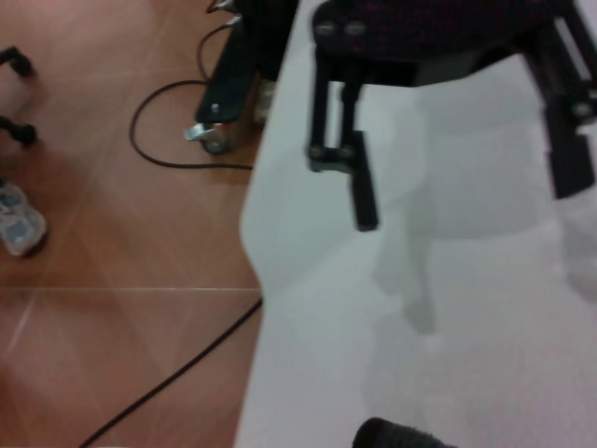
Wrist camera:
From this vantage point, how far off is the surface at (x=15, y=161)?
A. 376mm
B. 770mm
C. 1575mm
C

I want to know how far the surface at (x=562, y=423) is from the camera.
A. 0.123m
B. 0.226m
B

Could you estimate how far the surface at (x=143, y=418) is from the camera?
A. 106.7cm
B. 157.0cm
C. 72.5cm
A

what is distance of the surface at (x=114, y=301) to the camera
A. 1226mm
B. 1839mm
A

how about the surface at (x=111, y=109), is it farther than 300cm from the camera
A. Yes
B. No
B

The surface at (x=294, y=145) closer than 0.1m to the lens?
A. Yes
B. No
B

